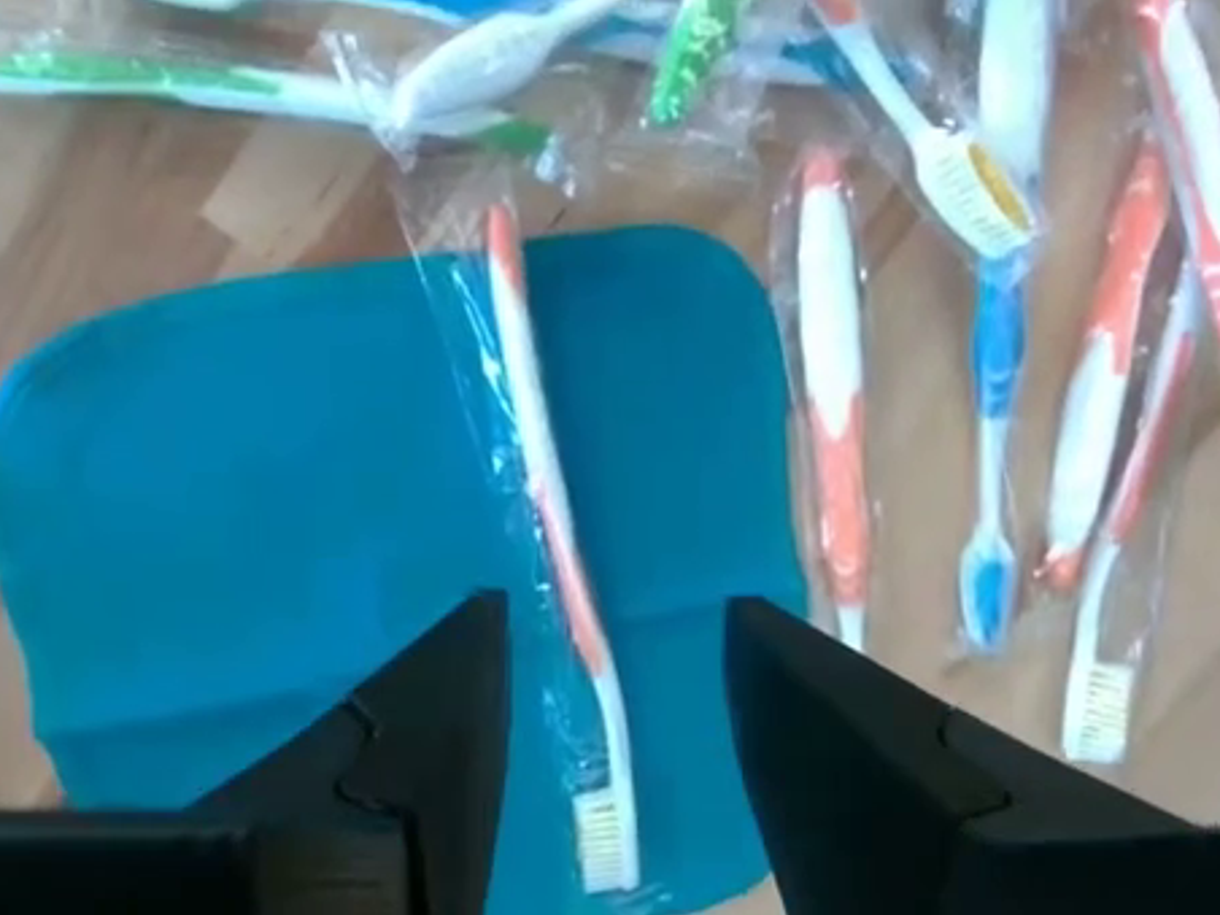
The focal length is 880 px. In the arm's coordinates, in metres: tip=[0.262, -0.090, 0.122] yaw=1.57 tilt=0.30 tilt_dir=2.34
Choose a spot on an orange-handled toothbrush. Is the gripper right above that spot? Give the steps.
Orange-handled toothbrush: pixel (557, 530)
Where the gripper would land: (475, 498)
Error right in the image: about 0.019 m
Error up in the image: about -0.007 m
Image right, in the arm's axes = (cos(yaw), sin(yaw)) = (cos(1.57), sin(1.57)) = (0.001, 1.000)
Image up, in the arm's axes = (-sin(yaw), cos(yaw)) = (-1.000, 0.001)
Move = error right * image right + error up * image up = 0.019 * (0.001, 1.000) + (-0.007) * (-1.000, 0.001) = (0.007, 0.019) m
Target = tip + move = (0.262, -0.090) + (0.007, 0.019) = (0.269, -0.071) m
Length of the move = sqrt(0.007^2 + 0.019^2) = 0.02025 m
Lined up (within 0.02 m)? 0.02025 >= 0.02, so no
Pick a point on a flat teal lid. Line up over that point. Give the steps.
Flat teal lid: pixel (246, 506)
Where the gripper would land: (475, 498)
Error right in the image: about -0.055 m
Error up in the image: about 0.000 m
Image right, in the arm's axes = (cos(yaw), sin(yaw)) = (cos(1.57), sin(1.57)) = (0.001, 1.000)
Image up, in the arm's axes = (-sin(yaw), cos(yaw)) = (-1.000, 0.001)
Move = error right * image right + error up * image up = -0.055 * (0.001, 1.000) + 0.000 * (-1.000, 0.001) = (0.000, -0.055) m
Target = tip + move = (0.262, -0.090) + (0.000, -0.055) = (0.262, -0.145) m
Length of the move = sqrt(0.000^2 + (-0.055)^2) = 0.055 m
Lined up before moving (within 0.02 m)? 0.055 >= 0.02, so no
